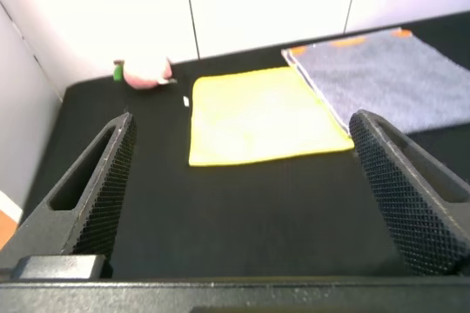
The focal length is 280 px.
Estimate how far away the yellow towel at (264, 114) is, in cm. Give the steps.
Physical span: about 27.5 cm
Edges: (191, 124), (326, 107)
Span in the image = sqrt((326 - 191)^2 + (124 - 107)^2) = 136 px
Distance from the camera = focal length * physical span / span in the image = 280 * 27.5 / 136 = 56.6 cm
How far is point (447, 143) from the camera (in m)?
0.479
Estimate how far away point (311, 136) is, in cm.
51.8
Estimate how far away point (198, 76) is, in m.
0.690
